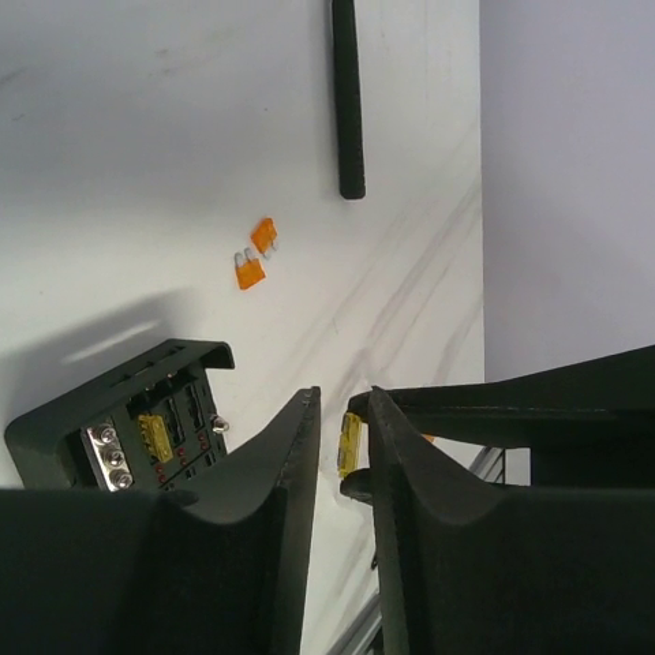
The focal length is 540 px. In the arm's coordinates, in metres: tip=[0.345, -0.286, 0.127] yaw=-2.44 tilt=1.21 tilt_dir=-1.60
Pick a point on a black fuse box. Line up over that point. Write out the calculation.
Black fuse box: at (142, 426)
Where the gripper would land: (66, 360)
Gap right in the image ≈ 0.014 m
Gap up in the image ≈ -0.026 m
Image right, in the arm's axes = (cos(yaw), sin(yaw)) = (cos(-2.44), sin(-2.44)) = (-0.764, -0.645)
Image up, in the arm's axes = (-sin(yaw), cos(yaw)) = (0.645, -0.764)
Move = gap right × image right + gap up × image up = 0.014 × (-0.764, -0.645) + (-0.026) × (0.645, -0.764) = (-0.027, 0.011) m
Goal = tip + move = (0.345, -0.286) + (-0.027, 0.011) = (0.318, -0.275) m
Length of the move = √((-0.027)² + 0.011²) = 0.029 m
Lined up before moving (within 0.02 m)? 0.029 ≥ 0.02, so no
